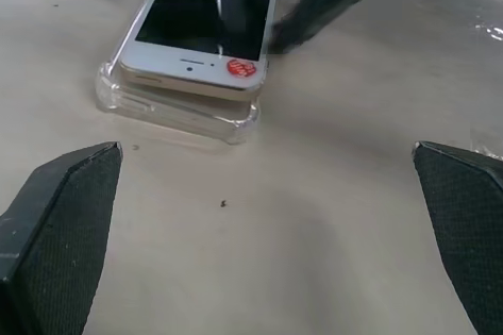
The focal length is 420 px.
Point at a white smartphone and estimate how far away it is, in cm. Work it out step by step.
Position in the image: (197, 38)
Opposite edges: (146, 1), (271, 23)
Apparent size = √((271 − 146)² + (23 − 1)²) = 127 px
Actual size ≈ 5.4 cm
Depth = focal length × actual size ÷ apparent size = 420 × 5.4 ÷ 127 = 17.9 cm
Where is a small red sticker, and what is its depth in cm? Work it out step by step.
Position in the image: (237, 67)
Opposite edges: (228, 68), (255, 68)
Apparent size = 255 − 228 = 27 px
Actual size ≈ 1.0 cm
Depth = focal length × actual size ÷ apparent size = 420 × 1.0 ÷ 27 = 15.6 cm
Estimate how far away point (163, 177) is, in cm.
13.7
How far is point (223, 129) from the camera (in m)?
0.154
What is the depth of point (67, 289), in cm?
6.9
